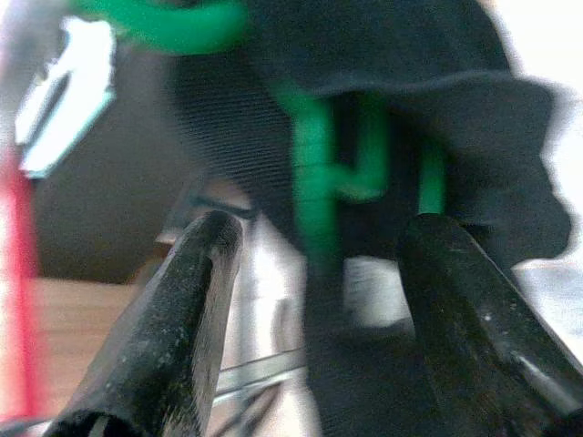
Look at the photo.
what depth is the surface at (x=70, y=162) at
Answer in cm. Answer in a sentence.
Relative to the camera, the surface at (x=70, y=162) sits at a depth of 79.8 centimeters.
The surface at (x=493, y=290) — depth? Answer in cm. Answer in a sentence.
The camera sees the surface at (x=493, y=290) at a depth of 6.3 centimeters.
Give me the range from the camera to the surface at (x=502, y=300). Answer in cm. Answer in a sentence.
From the lens, the surface at (x=502, y=300) is about 6.1 centimeters away.
Please report the distance between the lens and the surface at (x=351, y=387). Answer in cm. Answer in a sentence.
The depth of the surface at (x=351, y=387) is 9.8 centimeters.
Estimate the real-world distance between the surface at (x=493, y=290) and the surface at (x=70, y=162). Answer in cm. Answer in a sentence.
The distance separating the surface at (x=493, y=290) and the surface at (x=70, y=162) is roughly 90.8 centimeters.
How far into the scene is the surface at (x=465, y=244), counting from the camera? Answer in cm. Answer in a sentence.
The range from the camera to the surface at (x=465, y=244) is 7.6 centimeters.
Tell me the distance from the viewpoint to the surface at (x=256, y=116). Answer in cm. Answer in a sentence.
From the look of it, the surface at (x=256, y=116) is 9.0 centimeters from the camera.
